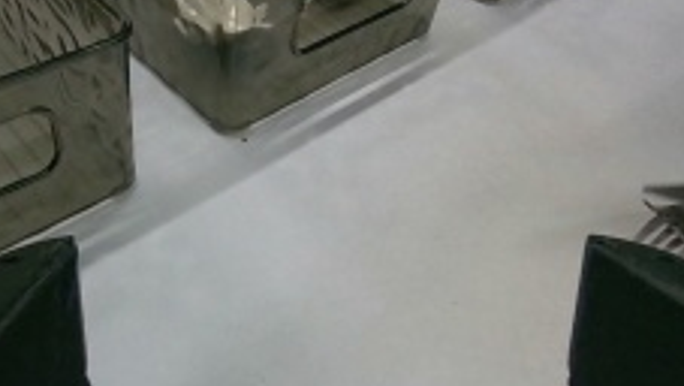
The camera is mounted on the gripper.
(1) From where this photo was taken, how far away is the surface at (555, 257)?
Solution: ~28.5 cm
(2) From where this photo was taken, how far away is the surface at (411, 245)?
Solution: ~27.4 cm
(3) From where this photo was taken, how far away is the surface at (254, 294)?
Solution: ~24.4 cm
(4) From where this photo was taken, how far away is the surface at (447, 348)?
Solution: ~24.5 cm
